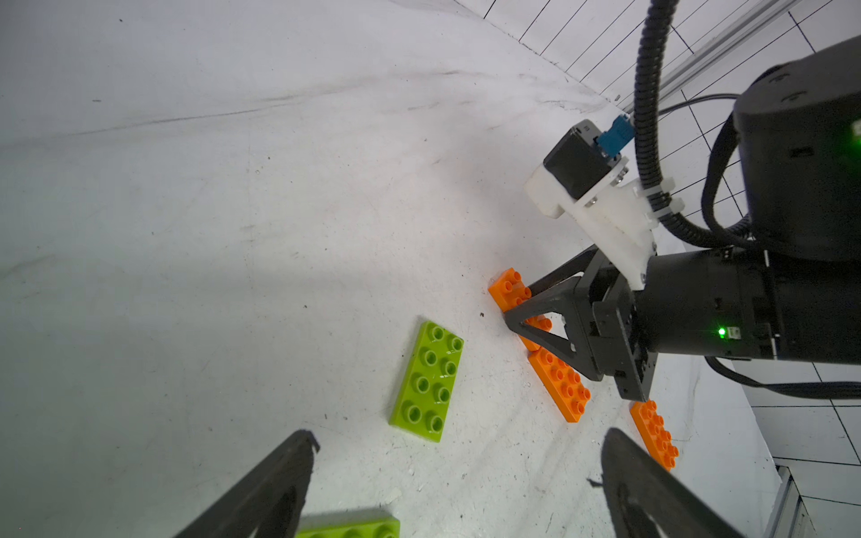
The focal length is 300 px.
<question>In standard image pixel coordinates, would the check x(the orange brick near (656, 436)) > x(the lime-green studded plastic brick near (419, 411)) pass?</question>
<answer>yes</answer>
<question>If this photo were rotated 90 degrees clockwise, would the orange brick near (656, 436) end up below or above the lime-green studded plastic brick near (419, 411)?</question>
<answer>below</answer>
<question>If a fog effect that thickens with distance were added to this image, which of the orange brick near (656, 436) or the lime-green studded plastic brick near (419, 411) would stay more clearly visible?</question>
<answer>the lime-green studded plastic brick</answer>
<question>Would the camera flash's light be stronger by the time it reached the lime-green studded plastic brick near (419, 411) than at the orange brick near (656, 436)?</question>
<answer>yes</answer>
